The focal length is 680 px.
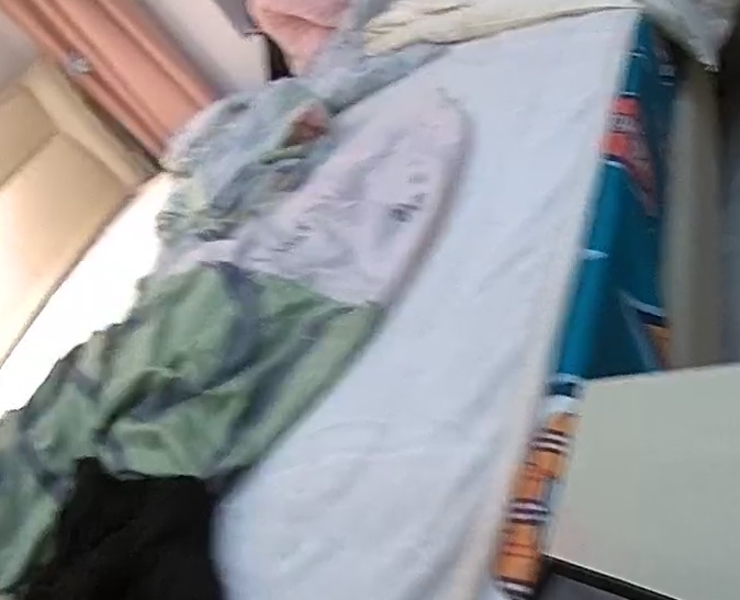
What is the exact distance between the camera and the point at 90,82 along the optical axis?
2253mm

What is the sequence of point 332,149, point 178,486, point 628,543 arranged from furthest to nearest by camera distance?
1. point 332,149
2. point 178,486
3. point 628,543

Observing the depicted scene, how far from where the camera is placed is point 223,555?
18.56 inches

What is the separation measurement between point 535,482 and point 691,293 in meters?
0.431

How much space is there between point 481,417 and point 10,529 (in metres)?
0.487

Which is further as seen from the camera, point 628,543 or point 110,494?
point 110,494

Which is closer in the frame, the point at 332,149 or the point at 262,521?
the point at 262,521

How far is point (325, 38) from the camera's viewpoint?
5.802 feet

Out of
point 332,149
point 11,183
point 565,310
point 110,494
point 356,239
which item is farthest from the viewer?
point 11,183

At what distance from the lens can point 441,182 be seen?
2.342 feet

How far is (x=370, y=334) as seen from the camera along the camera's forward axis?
577 mm

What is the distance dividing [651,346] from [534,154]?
255mm

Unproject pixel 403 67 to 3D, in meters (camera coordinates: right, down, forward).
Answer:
(0.051, -0.463, 1.281)

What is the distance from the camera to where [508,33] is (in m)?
1.112

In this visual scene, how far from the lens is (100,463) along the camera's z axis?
0.581m

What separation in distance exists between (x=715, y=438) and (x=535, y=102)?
1.908 feet

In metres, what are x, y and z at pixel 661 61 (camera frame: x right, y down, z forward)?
(0.413, -0.387, 0.922)

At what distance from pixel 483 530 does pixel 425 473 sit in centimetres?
6.8

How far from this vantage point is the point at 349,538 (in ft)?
1.332

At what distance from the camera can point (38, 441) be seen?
61.0 centimetres

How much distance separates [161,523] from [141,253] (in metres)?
1.205

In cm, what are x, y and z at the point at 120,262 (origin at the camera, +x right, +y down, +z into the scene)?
(-65.0, -12.7, 169.6)

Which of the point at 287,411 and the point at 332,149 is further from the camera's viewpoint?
the point at 332,149
